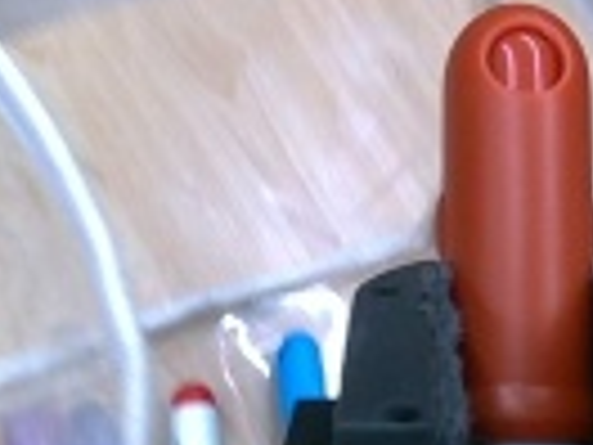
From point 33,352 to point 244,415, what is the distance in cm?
7.2

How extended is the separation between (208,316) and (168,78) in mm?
113

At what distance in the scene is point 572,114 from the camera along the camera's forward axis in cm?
11.5

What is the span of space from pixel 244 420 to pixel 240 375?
0.055 ft

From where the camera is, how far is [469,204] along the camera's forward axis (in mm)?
112

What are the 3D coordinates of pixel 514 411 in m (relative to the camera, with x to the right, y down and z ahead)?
(0.023, 0.019, 0.098)

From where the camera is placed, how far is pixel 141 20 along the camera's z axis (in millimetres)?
432

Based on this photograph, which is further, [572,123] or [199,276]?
[199,276]

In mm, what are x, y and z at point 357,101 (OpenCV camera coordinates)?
(27, -51, 420)

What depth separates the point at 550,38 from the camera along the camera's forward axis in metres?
0.122

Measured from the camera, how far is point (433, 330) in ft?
0.303

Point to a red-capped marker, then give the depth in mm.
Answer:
[518,186], 108 mm

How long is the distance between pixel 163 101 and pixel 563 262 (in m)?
0.318

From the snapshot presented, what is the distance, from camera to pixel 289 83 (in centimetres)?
42.1

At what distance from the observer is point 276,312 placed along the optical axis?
0.358m

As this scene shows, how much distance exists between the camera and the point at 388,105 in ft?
1.380
